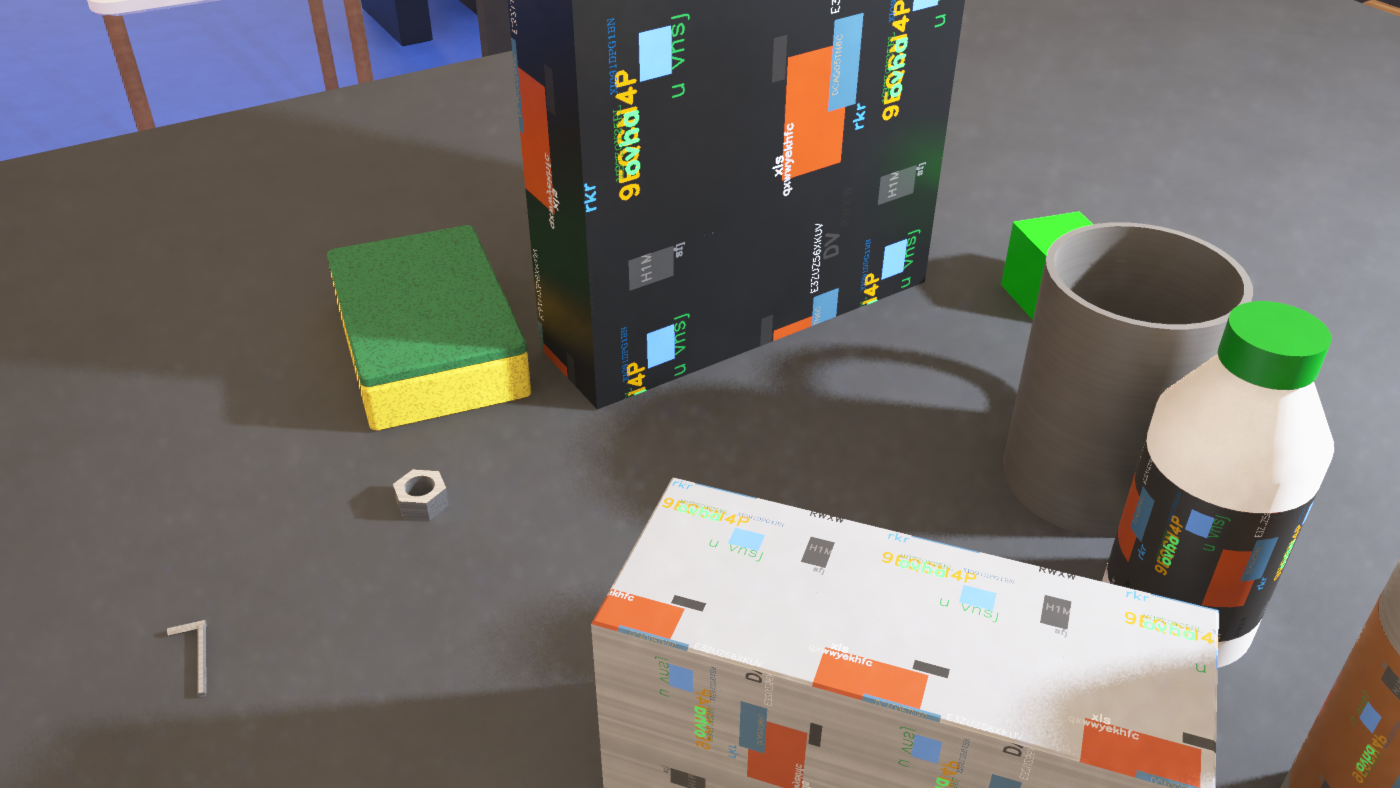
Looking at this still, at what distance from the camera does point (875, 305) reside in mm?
616

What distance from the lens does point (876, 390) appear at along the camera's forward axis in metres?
0.561

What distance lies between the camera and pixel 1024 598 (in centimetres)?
33.0

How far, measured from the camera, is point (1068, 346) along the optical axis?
1.465 ft

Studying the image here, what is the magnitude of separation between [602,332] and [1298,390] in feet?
0.902

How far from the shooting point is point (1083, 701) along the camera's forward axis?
30.3 centimetres

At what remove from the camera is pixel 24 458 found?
52.0cm

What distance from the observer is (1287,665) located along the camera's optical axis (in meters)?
0.434

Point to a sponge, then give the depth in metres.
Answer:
(428, 327), 0.544 metres

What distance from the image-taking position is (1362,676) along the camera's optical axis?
0.334 m

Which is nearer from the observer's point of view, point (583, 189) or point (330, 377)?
point (583, 189)

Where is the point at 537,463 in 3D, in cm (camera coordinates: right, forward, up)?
(-7.0, 51.9, -3.0)

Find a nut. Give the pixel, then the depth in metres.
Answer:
(417, 487), 0.500 metres

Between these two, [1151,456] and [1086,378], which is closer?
[1151,456]

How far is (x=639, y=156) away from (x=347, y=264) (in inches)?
7.18

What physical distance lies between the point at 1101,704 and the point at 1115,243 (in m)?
0.237

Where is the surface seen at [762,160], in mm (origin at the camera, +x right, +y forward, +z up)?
(27, 523, 102)

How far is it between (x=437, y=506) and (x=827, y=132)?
235mm
